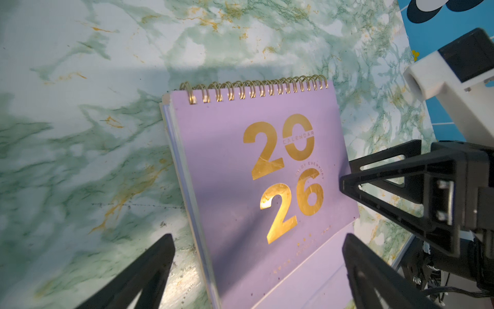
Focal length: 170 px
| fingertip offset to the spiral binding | Right: 5.0 cm, then up: 6.6 cm, then forward: 10.7 cm |
